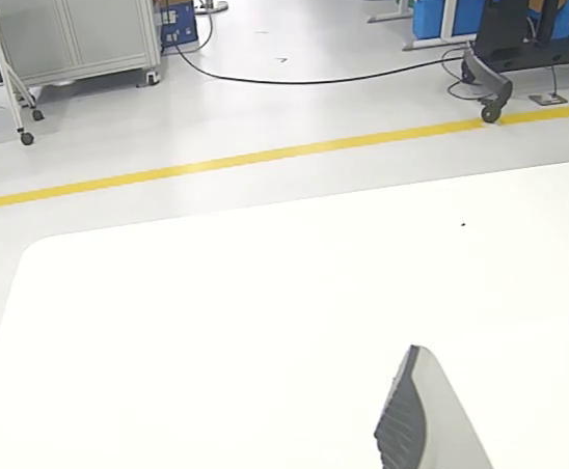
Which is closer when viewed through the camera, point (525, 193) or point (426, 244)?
point (426, 244)

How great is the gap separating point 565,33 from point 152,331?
3.022 meters

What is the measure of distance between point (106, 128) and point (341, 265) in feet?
8.296

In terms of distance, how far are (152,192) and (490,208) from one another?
1789 mm

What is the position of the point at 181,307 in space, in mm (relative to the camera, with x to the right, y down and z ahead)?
(-84, 59, 406)

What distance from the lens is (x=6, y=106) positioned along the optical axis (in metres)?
3.075

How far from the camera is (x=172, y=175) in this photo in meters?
2.234

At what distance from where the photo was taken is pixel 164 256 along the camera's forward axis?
18.20 inches

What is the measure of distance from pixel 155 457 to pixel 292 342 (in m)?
0.133

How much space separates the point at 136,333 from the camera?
1.256ft

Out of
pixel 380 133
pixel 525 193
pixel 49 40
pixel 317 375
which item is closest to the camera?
pixel 317 375

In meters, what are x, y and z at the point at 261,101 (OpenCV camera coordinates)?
(-0.132, -0.691, 2.788)

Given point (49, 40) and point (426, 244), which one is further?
point (49, 40)

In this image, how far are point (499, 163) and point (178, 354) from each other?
6.518ft

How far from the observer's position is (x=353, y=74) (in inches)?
117.04

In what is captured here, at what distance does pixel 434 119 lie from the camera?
97.46 inches

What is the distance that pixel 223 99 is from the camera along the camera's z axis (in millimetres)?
2853

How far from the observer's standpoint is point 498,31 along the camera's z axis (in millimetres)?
2535

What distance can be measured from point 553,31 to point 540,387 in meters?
2.881

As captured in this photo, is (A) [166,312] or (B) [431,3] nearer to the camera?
(A) [166,312]

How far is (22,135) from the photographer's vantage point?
8.458ft

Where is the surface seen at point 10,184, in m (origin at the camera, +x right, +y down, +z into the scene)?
(-1.308, -0.270, 2.260)

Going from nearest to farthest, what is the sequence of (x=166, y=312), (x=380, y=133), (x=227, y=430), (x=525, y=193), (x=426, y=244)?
(x=227, y=430)
(x=166, y=312)
(x=426, y=244)
(x=525, y=193)
(x=380, y=133)
